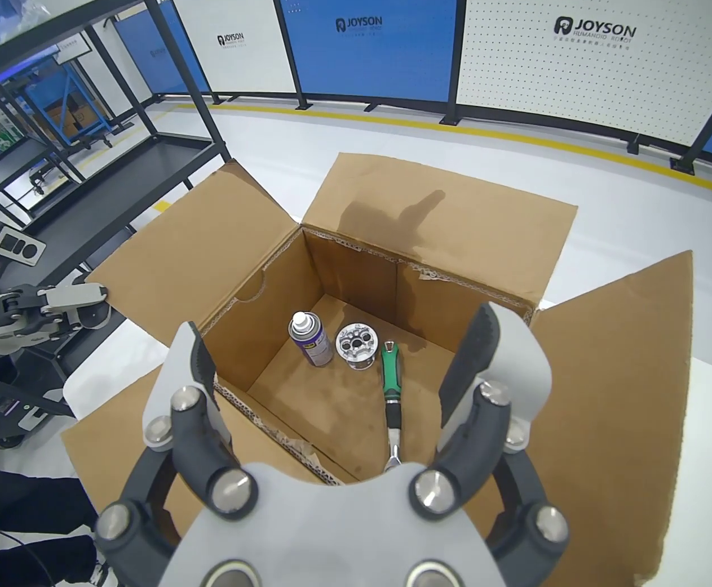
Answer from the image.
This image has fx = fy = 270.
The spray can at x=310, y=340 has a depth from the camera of 34 cm.
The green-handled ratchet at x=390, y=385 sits 36 cm from the camera.
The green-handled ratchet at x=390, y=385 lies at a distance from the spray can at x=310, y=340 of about 12 cm.
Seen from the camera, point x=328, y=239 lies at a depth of 36 cm.
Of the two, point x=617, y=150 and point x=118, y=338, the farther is point x=617, y=150.
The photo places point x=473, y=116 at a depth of 200 cm.
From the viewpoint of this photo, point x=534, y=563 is 5 cm away.
